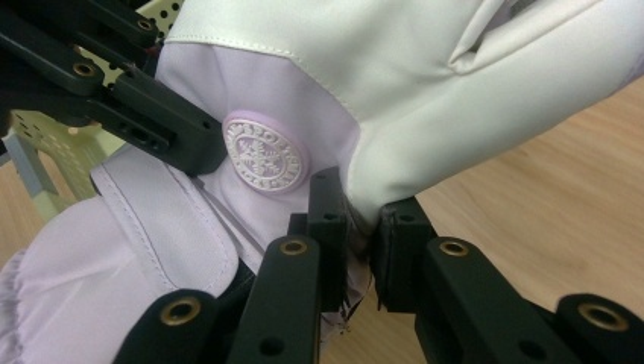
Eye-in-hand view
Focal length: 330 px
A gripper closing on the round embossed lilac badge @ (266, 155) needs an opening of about 28 mm.
